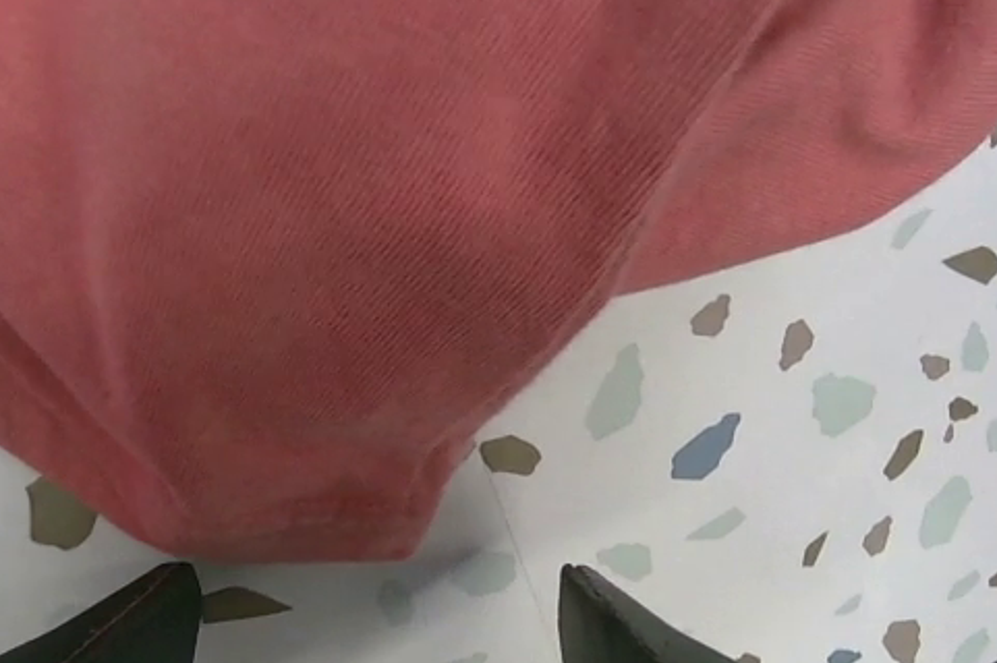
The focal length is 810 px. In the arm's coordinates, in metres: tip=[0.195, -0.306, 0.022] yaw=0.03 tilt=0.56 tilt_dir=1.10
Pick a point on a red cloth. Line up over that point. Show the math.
Red cloth: at (233, 222)
Going straight down, the gripper lands at: (368, 568)
Gap right in the image ≈ -0.024 m
Gap up in the image ≈ 0.067 m
Image right, in the arm's axes = (cos(yaw), sin(yaw)) = (cos(0.03), sin(0.03)) = (1.000, 0.030)
Image up, in the arm's axes = (-sin(yaw), cos(yaw)) = (-0.030, 1.000)
Move = gap right * image right + gap up * image up = -0.024 * (1.000, 0.030) + 0.067 * (-0.030, 1.000) = (-0.026, 0.066) m
Target = tip + move = (0.195, -0.306) + (-0.026, 0.066) = (0.169, -0.240) m
Length of the move = sqrt((-0.026)^2 + 0.066^2) = 0.071 m
Lined up before moving (within 0.02 m)? 0.071 >= 0.02, so no
